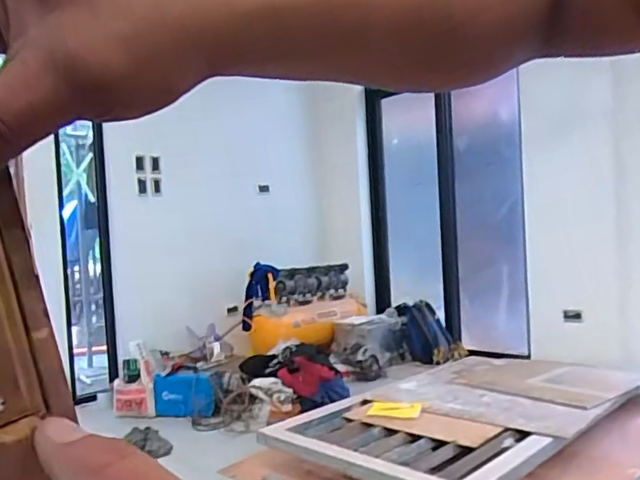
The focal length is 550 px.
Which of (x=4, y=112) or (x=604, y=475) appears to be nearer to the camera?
(x=4, y=112)

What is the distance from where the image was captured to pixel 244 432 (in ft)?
8.59

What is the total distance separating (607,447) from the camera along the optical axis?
2217mm

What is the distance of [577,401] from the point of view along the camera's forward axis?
7.818 ft

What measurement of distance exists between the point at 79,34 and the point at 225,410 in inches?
111.69

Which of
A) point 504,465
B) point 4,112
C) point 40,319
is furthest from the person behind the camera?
point 504,465

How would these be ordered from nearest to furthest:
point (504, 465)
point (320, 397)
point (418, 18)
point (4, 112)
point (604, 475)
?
1. point (4, 112)
2. point (418, 18)
3. point (504, 465)
4. point (604, 475)
5. point (320, 397)

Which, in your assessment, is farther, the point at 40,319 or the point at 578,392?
the point at 578,392

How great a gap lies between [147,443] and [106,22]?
257.5 cm

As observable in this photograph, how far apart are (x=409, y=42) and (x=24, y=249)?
0.21 m

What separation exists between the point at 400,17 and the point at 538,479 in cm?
199.8

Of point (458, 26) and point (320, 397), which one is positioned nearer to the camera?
point (458, 26)

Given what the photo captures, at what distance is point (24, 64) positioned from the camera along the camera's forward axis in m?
0.17

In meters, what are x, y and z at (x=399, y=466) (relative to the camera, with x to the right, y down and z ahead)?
(0.252, 0.723, 1.734)

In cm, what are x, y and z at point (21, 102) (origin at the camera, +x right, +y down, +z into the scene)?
(-9.1, -4.2, 16.4)

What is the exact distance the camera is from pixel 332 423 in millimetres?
2201

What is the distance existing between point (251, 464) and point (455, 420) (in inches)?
33.27

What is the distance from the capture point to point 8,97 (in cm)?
16.4

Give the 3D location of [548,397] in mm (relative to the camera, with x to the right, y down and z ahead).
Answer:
(997, 692, 2426)

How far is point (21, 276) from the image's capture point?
18.6cm

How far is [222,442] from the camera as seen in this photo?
2501 millimetres

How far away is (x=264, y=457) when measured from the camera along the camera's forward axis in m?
2.25

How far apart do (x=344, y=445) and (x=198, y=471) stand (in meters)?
0.64
